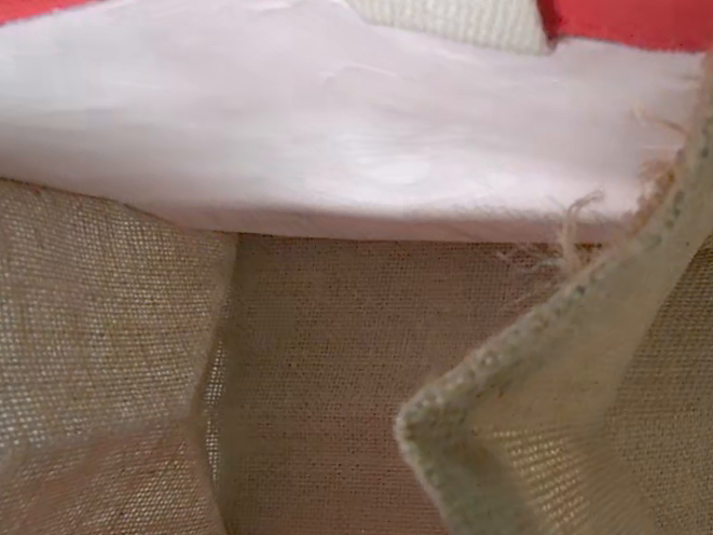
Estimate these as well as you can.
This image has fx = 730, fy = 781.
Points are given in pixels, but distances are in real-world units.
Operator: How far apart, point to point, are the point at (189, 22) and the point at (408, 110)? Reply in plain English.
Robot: Estimated: 4.9 cm.
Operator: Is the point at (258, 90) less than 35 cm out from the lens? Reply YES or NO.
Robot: YES
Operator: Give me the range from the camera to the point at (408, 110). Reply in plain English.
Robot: I'd say 18.2 cm.
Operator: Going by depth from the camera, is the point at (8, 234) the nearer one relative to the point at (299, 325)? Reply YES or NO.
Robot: YES
